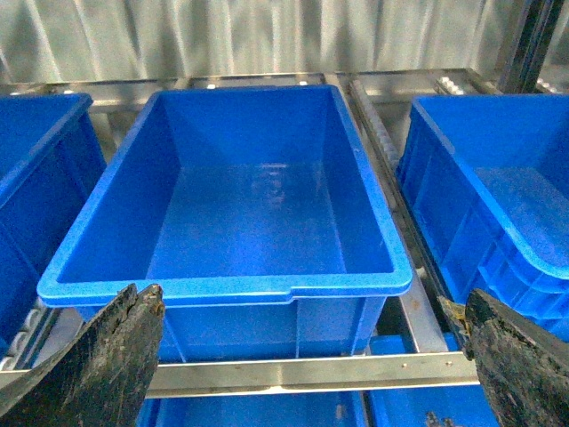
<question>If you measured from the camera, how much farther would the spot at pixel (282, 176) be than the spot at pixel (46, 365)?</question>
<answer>It's 68.3 centimetres deeper.</answer>
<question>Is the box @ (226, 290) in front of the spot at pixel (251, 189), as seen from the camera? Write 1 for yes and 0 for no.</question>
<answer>1</answer>
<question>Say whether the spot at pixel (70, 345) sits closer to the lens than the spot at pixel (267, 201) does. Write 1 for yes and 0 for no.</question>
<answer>1</answer>
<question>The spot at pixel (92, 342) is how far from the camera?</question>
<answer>7.5 centimetres from the camera.</answer>
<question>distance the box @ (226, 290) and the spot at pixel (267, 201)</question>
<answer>Straight line: 38.3 centimetres.</answer>
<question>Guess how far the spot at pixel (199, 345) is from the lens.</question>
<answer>It's about 40.8 centimetres away.</answer>
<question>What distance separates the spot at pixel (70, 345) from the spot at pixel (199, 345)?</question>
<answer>Around 35.7 centimetres.</answer>
